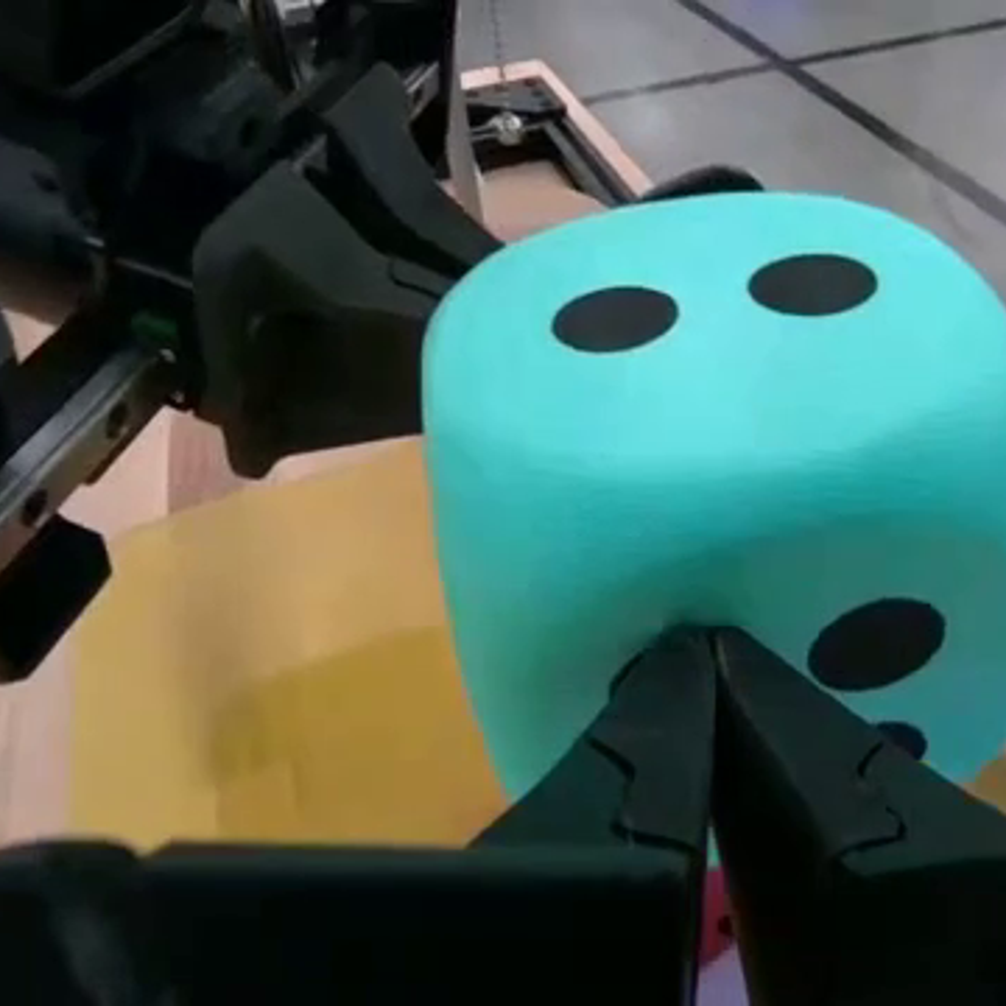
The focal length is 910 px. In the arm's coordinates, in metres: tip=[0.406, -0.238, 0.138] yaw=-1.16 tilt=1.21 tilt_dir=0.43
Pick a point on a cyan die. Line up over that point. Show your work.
Cyan die: pixel (744, 445)
Spot straight below the gripper: (710, 659)
Gap right in the picture ≈ 0.004 m
Gap up in the picture ≈ 0.011 m
Picture right, in the arm's axes = (cos(yaw), sin(yaw)) = (cos(-1.16), sin(-1.16)) = (0.399, -0.917)
Picture up, in the arm's axes = (-sin(yaw), cos(yaw)) = (0.917, 0.399)
Move = gap right × picture right + gap up × picture up = 0.004 × (0.399, -0.917) + 0.011 × (0.917, 0.399) = (0.012, 0.001) m
New position = tip + move = (0.406, -0.238) + (0.012, 0.001) = (0.418, -0.237) m
Length of the move = √(0.012² + 0.001²) = 0.012 m
Lined up already (within 0.02 m)? 0.012 < 0.02, so yes
